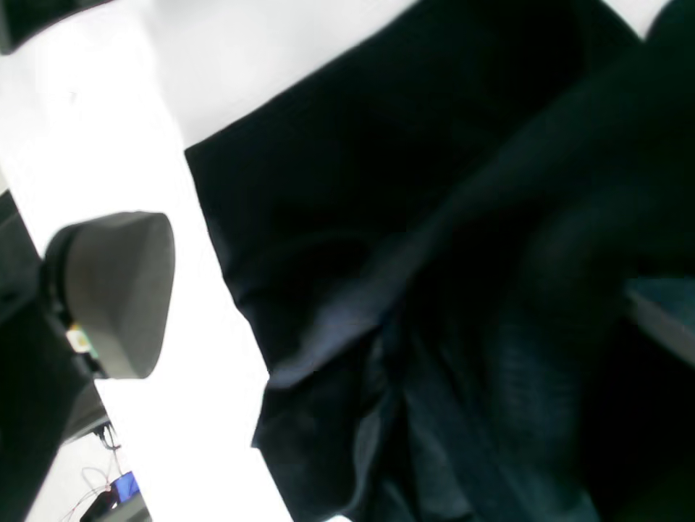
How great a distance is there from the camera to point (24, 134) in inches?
11.82

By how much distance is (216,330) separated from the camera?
10.06 inches

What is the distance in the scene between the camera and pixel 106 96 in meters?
0.283

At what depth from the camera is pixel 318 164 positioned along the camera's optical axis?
242mm

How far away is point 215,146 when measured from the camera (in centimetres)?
26.0

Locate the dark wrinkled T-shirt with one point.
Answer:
(393, 146)

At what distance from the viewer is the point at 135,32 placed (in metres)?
0.278

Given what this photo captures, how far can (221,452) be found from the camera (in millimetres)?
255

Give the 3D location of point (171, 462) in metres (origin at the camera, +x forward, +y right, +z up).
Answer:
(0.264, -0.122, -0.139)

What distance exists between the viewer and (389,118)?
233 mm

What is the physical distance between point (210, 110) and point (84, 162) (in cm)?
11.3

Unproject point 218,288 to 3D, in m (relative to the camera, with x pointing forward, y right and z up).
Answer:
(0.255, -0.085, -0.018)

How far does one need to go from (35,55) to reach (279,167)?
0.240 metres

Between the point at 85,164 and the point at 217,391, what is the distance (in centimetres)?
19.9

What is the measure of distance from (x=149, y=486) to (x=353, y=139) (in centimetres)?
27.5
